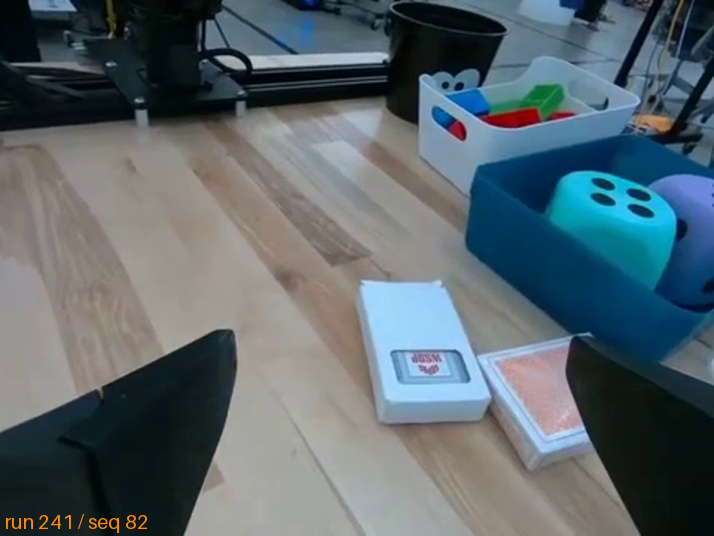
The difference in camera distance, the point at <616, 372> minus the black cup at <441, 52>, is -46.0 centimeters.
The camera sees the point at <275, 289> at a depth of 33.2 centimeters.
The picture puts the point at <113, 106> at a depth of 48.1 centimeters.
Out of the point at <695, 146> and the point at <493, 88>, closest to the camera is the point at <493, 88>.
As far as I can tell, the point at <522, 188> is 43.0 centimeters from the camera.
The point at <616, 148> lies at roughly 49.7 centimeters from the camera.
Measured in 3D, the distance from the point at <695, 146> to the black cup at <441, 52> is 354.9 centimeters.
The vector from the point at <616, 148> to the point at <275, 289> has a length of 39.0 centimeters.
